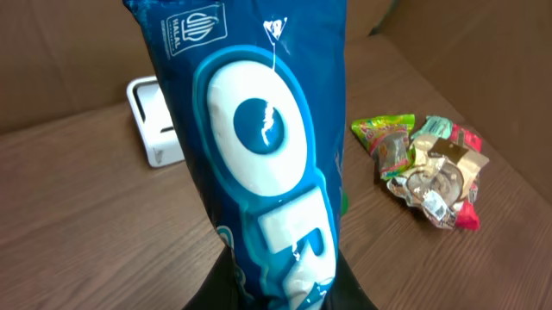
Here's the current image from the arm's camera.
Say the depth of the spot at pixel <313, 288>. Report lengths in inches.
2.4
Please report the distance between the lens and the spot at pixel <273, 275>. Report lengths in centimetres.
5.9
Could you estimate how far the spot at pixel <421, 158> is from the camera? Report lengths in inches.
24.0
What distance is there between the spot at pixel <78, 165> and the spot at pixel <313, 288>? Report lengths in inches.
18.8
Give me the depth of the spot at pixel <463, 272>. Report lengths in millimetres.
546
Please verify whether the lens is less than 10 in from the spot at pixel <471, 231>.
No
